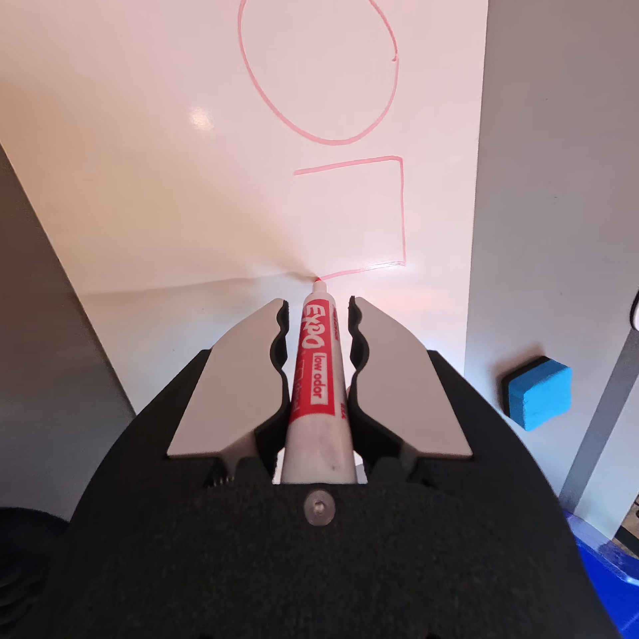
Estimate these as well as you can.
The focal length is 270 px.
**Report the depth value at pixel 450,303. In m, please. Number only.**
0.194

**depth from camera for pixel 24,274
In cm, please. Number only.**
12.3

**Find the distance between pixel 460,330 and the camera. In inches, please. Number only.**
8.1

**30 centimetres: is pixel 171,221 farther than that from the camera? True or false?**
false

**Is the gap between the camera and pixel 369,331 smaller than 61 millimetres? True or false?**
false

